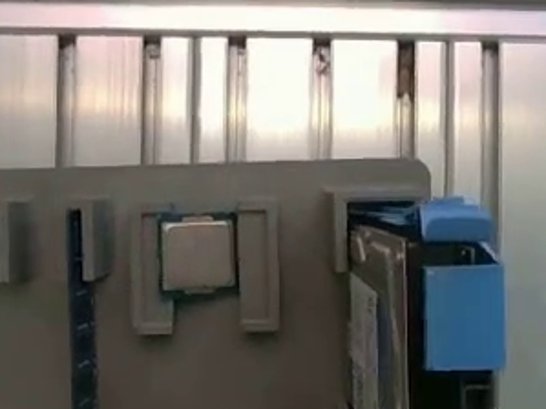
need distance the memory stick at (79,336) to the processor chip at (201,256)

6.2 cm

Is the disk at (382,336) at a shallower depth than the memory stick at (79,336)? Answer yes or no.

yes

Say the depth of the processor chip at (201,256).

32.3 cm

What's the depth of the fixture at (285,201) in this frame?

33.0 cm

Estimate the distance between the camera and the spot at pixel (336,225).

32.2 cm

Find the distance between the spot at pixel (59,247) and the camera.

33.1 cm

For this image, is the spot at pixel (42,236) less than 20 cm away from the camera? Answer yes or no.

no

